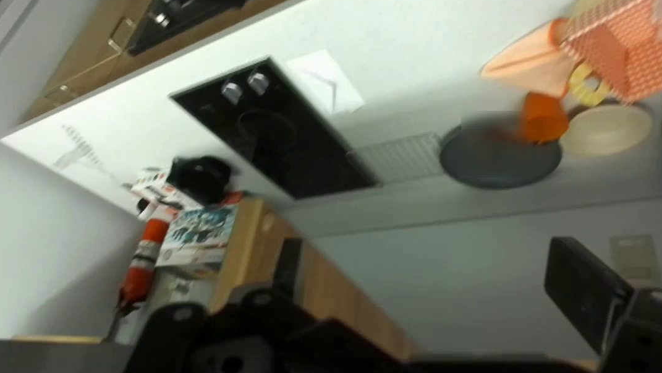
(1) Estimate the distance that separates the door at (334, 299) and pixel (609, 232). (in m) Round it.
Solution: 0.79 m.
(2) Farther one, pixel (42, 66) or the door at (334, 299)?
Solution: Pixel (42, 66).
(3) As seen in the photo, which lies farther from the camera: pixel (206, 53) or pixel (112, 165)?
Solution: Pixel (112, 165).
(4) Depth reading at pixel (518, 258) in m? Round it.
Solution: 1.01 m.
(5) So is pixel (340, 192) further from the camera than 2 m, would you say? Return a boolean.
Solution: False
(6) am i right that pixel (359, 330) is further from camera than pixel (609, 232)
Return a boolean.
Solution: False
